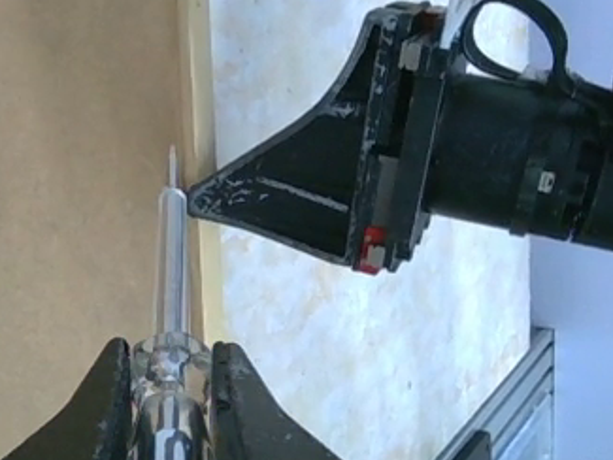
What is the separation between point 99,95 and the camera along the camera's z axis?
0.33 m

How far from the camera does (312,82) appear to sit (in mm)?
476

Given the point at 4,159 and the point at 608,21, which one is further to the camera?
the point at 608,21

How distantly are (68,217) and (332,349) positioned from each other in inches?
9.80

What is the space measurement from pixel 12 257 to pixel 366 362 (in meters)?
0.32

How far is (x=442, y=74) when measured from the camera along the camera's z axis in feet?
0.97

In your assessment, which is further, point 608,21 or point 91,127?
point 608,21

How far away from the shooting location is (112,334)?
0.34 meters

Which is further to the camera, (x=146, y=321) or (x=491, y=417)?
(x=491, y=417)

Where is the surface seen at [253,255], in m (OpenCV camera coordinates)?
(-0.030, 0.014, 0.439)

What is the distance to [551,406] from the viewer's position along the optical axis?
0.95m

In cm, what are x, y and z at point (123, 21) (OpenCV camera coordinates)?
(-7.7, -8.7, 33.6)

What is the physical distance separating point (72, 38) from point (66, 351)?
0.12 meters

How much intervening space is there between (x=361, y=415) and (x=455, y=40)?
31.6 cm

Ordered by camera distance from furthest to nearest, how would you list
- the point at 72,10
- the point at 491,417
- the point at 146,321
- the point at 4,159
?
the point at 491,417, the point at 146,321, the point at 72,10, the point at 4,159

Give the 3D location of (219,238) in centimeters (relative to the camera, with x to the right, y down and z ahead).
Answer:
(-4.5, 0.4, 41.1)

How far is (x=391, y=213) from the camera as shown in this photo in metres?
0.32

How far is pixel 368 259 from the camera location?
0.33 meters

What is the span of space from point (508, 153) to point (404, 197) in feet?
0.13

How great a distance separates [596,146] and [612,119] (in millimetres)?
13

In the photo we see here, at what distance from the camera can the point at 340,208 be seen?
1.112ft

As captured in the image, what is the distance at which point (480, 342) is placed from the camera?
754 millimetres

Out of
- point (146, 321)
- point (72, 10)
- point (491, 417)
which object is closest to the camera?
point (72, 10)
